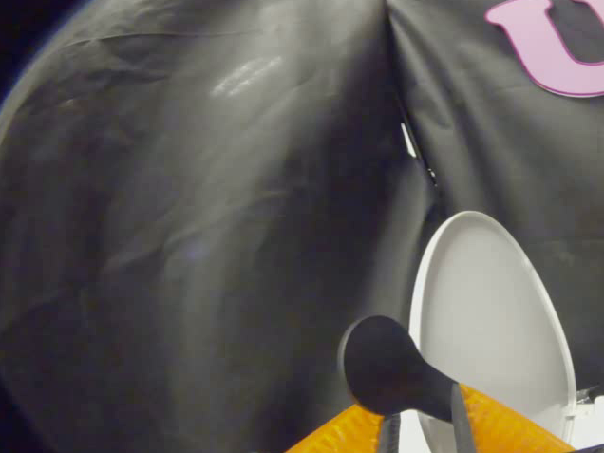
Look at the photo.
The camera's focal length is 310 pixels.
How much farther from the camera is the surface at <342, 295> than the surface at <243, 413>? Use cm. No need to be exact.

10

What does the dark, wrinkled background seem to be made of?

Black plastic or fabric sheeting

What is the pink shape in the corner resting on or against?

The black sheet

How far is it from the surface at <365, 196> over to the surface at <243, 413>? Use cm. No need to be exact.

36

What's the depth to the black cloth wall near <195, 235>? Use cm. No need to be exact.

32

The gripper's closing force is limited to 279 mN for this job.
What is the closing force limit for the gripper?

279 mN

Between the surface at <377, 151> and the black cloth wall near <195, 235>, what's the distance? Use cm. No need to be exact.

31

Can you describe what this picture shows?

A gripper with orange parts and a dark rounded tip is next to a white oval object, with a wrinkled black sheet behind and part of a pink shape in the upper right corner.

